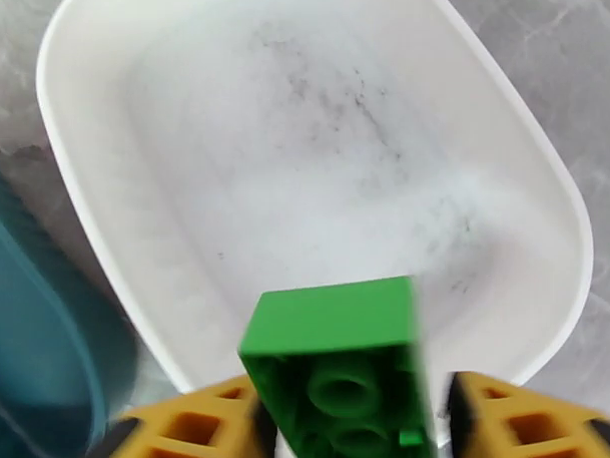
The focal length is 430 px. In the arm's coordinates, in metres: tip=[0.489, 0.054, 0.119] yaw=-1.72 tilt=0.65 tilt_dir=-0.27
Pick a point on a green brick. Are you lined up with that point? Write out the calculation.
Green brick: pixel (334, 345)
Spot straight below the gripper: (370, 391)
Offset right in the picture ≈ -0.009 m
Offset up in the picture ≈ 0.017 m
Picture right, in the arm's axes = (cos(yaw), sin(yaw)) = (cos(-1.72), sin(-1.72)) = (-0.149, -0.989)
Picture up, in the arm's axes = (-sin(yaw), cos(yaw)) = (0.989, -0.149)
Move = offset right × picture right + offset up × picture up = -0.009 × (-0.149, -0.989) + 0.017 × (0.989, -0.149) = (0.018, 0.006) m
Target = tip + move = (0.489, 0.054) + (0.018, 0.006) = (0.507, 0.060) m
Length of the move = √(0.018² + 0.006²) = 0.019 m
Lined up (within 0.02 m)? 0.019 < 0.02, so yes
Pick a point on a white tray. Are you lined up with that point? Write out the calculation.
White tray: pixel (89, 44)
Spot straight below the gripper: (370, 391)
Offset right in the picture ≈ -0.126 m
Offset up in the picture ≈ 0.126 m
Picture right, in the arm's axes = (cos(yaw), sin(yaw)) = (cos(-1.72), sin(-1.72)) = (-0.149, -0.989)
Picture up, in the arm's axes = (-sin(yaw), cos(yaw)) = (0.989, -0.149)
Move = offset right × picture right + offset up × picture up = -0.126 × (-0.149, -0.989) + 0.126 × (0.989, -0.149) = (0.143, 0.106) m
Target = tip + move = (0.489, 0.054) + (0.143, 0.106) = (0.632, 0.160) m
Length of the move = √(0.143² + 0.106²) = 0.178 m
Lined up (within 0.02 m)? 0.178 ≥ 0.02, so no
